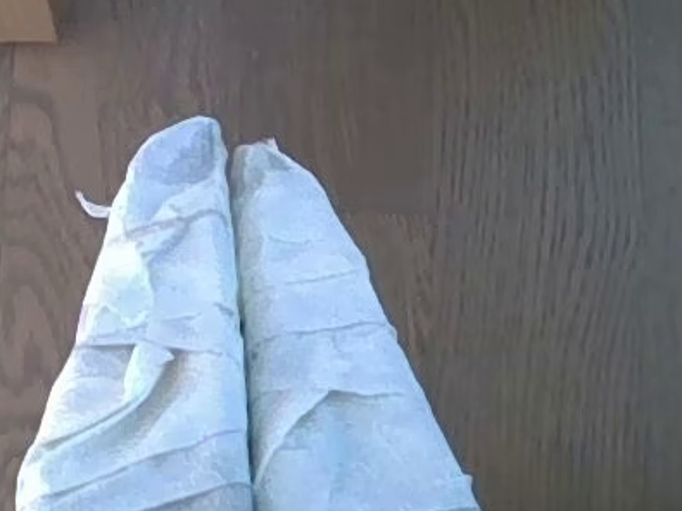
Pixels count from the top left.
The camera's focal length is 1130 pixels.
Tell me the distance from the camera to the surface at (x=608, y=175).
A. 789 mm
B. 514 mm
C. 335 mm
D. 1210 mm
A
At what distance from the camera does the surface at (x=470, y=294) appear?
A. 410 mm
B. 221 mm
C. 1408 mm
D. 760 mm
D
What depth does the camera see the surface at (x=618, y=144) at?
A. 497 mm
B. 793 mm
B
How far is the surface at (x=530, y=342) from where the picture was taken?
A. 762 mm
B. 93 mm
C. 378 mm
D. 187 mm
A
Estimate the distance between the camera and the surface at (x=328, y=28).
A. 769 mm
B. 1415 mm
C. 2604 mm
A
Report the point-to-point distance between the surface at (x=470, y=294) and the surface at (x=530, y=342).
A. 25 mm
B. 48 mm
B
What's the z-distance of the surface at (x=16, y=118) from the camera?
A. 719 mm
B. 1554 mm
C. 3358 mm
A
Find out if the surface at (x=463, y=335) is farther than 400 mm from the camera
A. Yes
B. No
A
